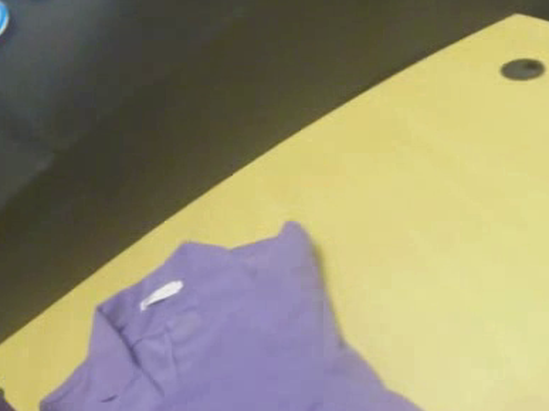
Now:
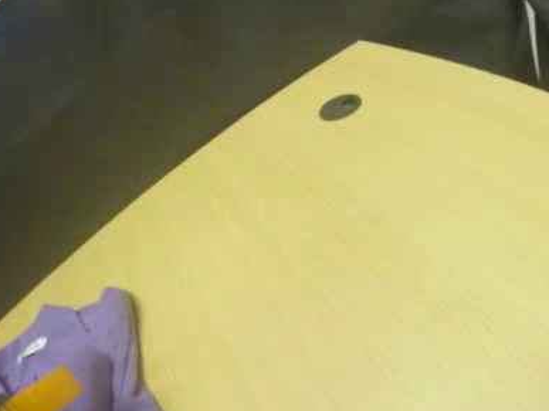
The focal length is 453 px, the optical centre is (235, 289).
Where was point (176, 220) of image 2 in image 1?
[351, 160]
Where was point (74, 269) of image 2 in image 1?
[210, 208]
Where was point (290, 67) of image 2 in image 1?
[452, 28]
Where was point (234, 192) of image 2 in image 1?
[421, 136]
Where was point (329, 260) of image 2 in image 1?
out of view
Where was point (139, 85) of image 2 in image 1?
[311, 18]
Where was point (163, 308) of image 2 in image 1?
[356, 248]
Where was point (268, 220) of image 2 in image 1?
[474, 164]
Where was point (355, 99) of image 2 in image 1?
[533, 64]
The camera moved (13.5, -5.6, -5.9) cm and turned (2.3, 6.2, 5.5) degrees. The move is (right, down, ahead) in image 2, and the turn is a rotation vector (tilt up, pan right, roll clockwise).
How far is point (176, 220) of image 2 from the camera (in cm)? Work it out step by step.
Match in image 1: (351, 160)
Lens distortion: too large to triangulate
Estimated depth ~ 55.9 cm
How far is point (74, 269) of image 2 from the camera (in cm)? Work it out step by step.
Match in image 1: (210, 208)
Lens distortion: too large to triangulate
Estimated depth ~ 64.4 cm
